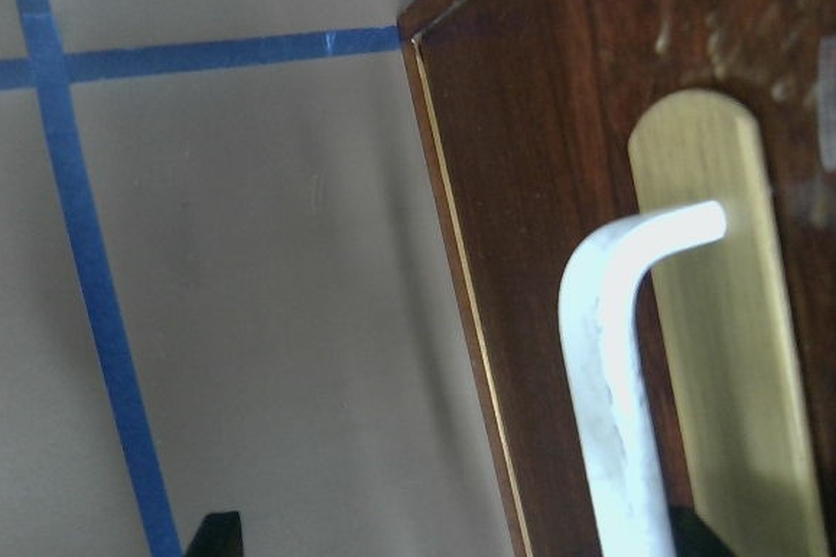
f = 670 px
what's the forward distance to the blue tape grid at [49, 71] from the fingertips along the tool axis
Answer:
About 7.5 centimetres.
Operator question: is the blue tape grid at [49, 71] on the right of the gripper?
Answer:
No.
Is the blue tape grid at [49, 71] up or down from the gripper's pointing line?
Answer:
Up.
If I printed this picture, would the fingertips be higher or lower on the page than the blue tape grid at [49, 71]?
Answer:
Lower.
